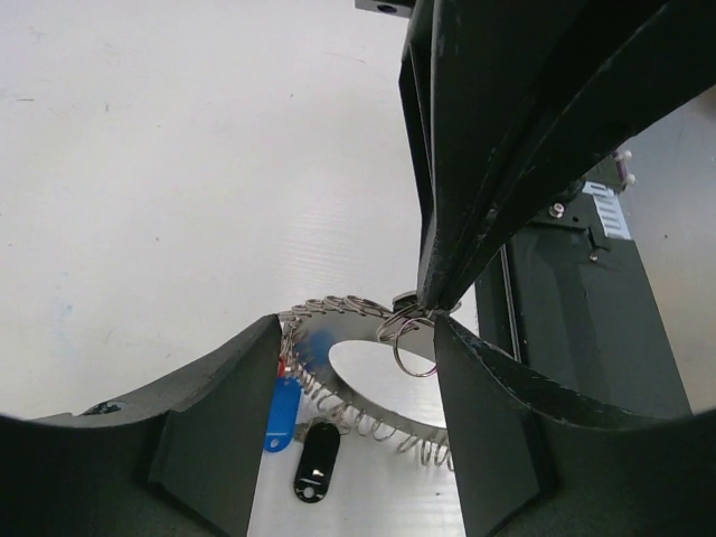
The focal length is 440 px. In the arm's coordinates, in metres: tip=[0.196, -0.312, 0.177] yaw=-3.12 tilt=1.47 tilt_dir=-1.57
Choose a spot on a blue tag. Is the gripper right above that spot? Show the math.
Blue tag: pixel (286, 391)
Where the gripper would land: (318, 437)
Offset right in the image ≈ -0.022 m
Offset up in the image ≈ 0.026 m
Image right, in the arm's axes = (cos(yaw), sin(yaw)) = (cos(-3.12), sin(-3.12)) = (-1.000, -0.022)
Image up, in the arm's axes = (-sin(yaw), cos(yaw)) = (0.022, -1.000)
Move = offset right * image right + offset up * image up = -0.022 * (-1.000, -0.022) + 0.026 * (0.022, -1.000) = (0.023, -0.026) m
Target = tip + move = (0.196, -0.312) + (0.023, -0.026) = (0.219, -0.338) m
Length of the move = sqrt(0.023^2 + (-0.026)^2) = 0.035 m
Lined up (within 0.02 m)? 0.035 >= 0.02, so no
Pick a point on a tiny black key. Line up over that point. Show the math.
Tiny black key: pixel (314, 472)
Where the gripper would land: (318, 437)
Offset right in the image ≈ 0.000 m
Offset up in the image ≈ -0.021 m
Image right, in the arm's axes = (cos(yaw), sin(yaw)) = (cos(-3.12), sin(-3.12)) = (-1.000, -0.022)
Image up, in the arm's axes = (-sin(yaw), cos(yaw)) = (0.022, -1.000)
Move = offset right * image right + offset up * image up = 0.000 * (-1.000, -0.022) + (-0.021) * (0.022, -1.000) = (0.000, 0.021) m
Target = tip + move = (0.196, -0.312) + (0.000, 0.021) = (0.196, -0.291) m
Length of the move = sqrt(0.000^2 + 0.021^2) = 0.021 m
Lined up to begin with (within 0.02 m)? 0.021 >= 0.02, so no
